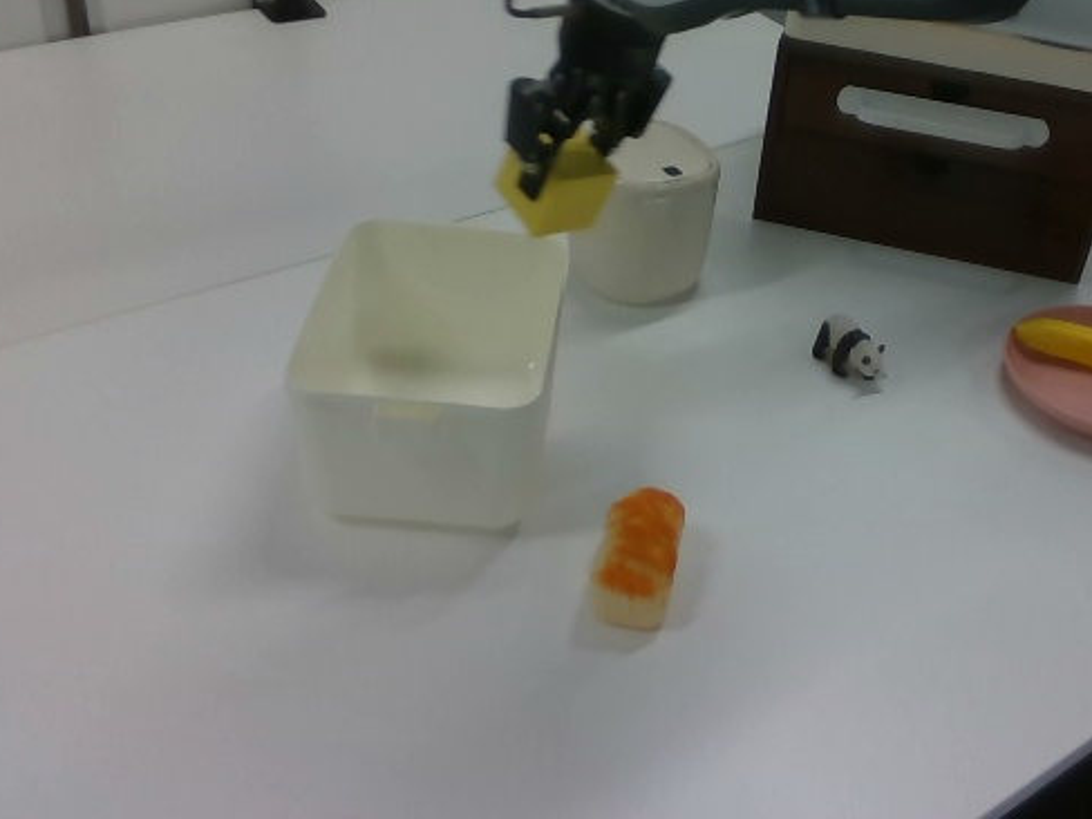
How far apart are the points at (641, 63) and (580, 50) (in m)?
0.04
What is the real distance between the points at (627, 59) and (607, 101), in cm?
6.6
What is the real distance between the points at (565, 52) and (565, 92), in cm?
2.9
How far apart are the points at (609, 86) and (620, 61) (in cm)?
5.1
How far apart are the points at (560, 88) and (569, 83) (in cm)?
0.7
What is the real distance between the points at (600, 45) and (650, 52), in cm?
3.7
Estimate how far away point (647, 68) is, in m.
0.96
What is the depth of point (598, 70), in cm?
94.2
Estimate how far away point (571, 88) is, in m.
0.96
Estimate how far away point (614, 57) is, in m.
0.94
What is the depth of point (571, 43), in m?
0.94
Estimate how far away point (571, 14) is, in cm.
93.7
